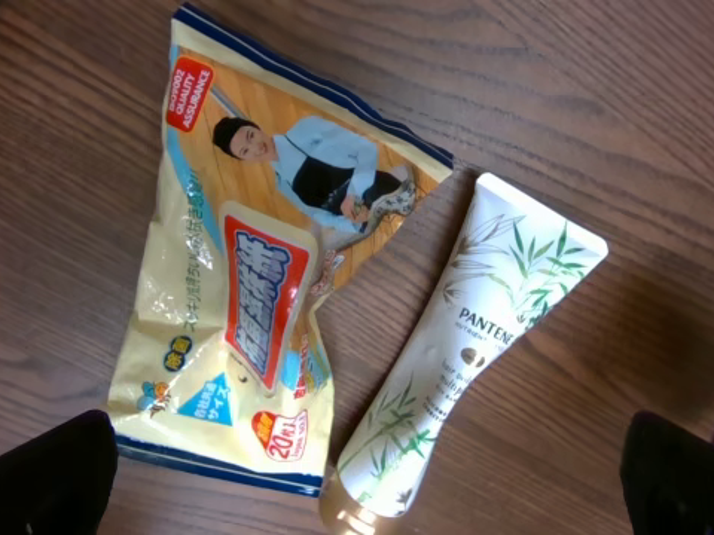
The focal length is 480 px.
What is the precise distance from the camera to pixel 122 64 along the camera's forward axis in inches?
9.16

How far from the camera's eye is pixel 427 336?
0.845 feet

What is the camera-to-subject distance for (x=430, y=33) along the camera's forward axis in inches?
9.40

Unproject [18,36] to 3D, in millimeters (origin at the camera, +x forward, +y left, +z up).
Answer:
(226, 159, 109)

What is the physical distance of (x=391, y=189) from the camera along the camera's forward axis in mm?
213

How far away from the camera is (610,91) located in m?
0.253

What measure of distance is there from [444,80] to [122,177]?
0.172 m

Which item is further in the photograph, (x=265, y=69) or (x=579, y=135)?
(x=579, y=135)

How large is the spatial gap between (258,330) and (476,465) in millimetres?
180

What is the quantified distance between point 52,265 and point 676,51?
1.142ft

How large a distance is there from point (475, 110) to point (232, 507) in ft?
0.930

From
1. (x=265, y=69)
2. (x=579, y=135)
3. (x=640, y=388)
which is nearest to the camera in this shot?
(x=265, y=69)

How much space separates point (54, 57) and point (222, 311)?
0.479 ft

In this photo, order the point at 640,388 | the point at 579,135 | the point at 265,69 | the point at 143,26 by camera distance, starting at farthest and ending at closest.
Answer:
the point at 640,388
the point at 579,135
the point at 143,26
the point at 265,69

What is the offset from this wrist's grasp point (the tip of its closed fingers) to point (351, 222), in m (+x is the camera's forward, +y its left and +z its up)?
(0.117, 0.002, 0.054)

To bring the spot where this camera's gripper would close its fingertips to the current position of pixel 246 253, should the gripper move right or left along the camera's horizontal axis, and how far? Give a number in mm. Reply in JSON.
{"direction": "left", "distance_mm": 48}

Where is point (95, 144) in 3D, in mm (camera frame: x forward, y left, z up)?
(242, 131, 62)

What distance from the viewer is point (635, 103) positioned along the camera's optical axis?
0.255 metres

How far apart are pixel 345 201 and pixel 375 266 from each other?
73 millimetres

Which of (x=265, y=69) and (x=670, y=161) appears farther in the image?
(x=670, y=161)

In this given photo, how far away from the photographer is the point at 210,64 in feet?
0.650

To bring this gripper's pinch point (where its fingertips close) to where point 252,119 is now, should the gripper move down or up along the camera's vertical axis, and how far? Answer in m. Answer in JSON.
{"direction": "up", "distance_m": 0.095}

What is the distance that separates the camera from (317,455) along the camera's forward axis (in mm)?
279

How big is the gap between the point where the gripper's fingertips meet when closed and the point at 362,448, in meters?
0.181

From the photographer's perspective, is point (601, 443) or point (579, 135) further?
point (601, 443)

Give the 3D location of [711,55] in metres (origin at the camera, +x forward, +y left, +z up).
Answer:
(0.251, -0.187, 0.112)

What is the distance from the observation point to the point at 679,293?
0.949 ft
